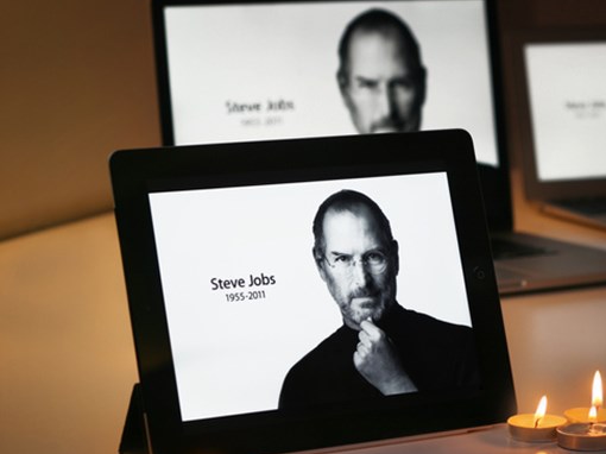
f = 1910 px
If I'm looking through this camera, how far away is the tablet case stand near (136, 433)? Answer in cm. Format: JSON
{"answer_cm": 113.4}
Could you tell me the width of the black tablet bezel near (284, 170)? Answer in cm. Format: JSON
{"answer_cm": 22.3}
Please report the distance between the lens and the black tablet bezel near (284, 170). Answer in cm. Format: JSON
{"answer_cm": 117.1}
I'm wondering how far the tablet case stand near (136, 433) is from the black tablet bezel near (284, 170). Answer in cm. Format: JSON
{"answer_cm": 18.3}
